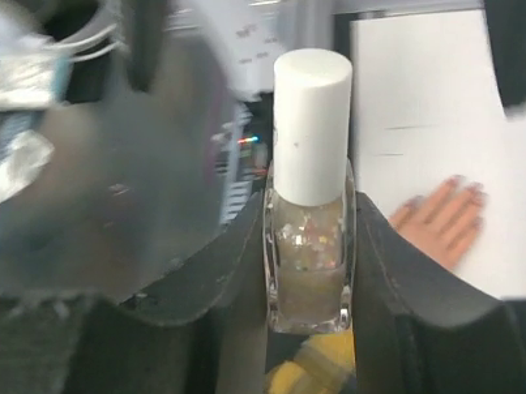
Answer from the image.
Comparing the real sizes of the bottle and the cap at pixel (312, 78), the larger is the bottle.
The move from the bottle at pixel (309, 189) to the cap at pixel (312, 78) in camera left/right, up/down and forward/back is 0.00 m to the right, 0.02 m up and 0.01 m back.
